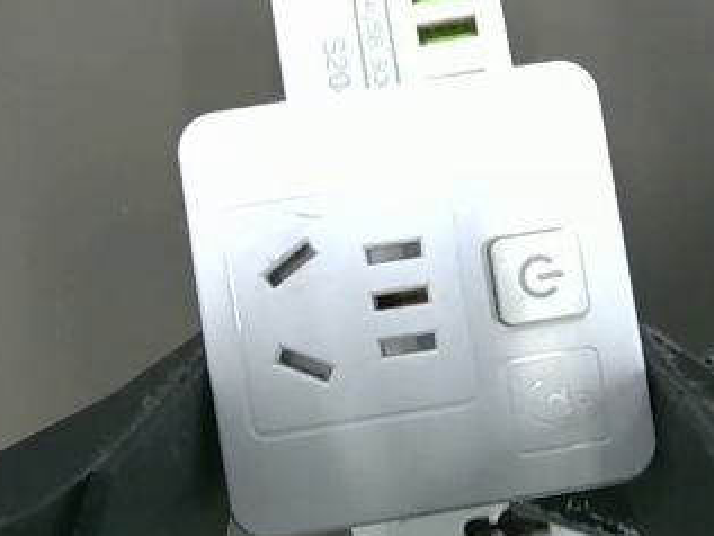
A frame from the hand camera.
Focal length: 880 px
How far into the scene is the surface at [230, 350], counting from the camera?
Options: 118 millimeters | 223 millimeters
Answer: 118 millimeters
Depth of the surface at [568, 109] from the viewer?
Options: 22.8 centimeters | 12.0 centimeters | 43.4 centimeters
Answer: 12.0 centimeters
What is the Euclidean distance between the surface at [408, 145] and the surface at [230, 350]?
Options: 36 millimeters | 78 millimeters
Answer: 36 millimeters
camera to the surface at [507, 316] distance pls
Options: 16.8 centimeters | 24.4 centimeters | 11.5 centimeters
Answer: 11.5 centimeters
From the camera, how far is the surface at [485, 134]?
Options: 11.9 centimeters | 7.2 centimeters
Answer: 11.9 centimeters
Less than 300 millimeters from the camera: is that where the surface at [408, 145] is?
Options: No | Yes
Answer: Yes
